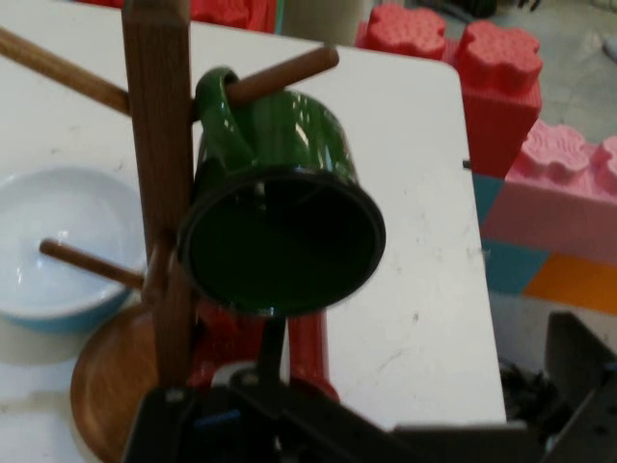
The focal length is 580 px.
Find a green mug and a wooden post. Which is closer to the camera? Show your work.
Green mug: at (281, 235), depth ≈ 30.0 cm
Wooden post: at (155, 24), depth ≈ 19.6 cm
Comparison: 19.6 < 30.0
Closer: wooden post
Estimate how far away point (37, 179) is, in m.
0.48
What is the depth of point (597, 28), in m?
2.11
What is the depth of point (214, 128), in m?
0.23
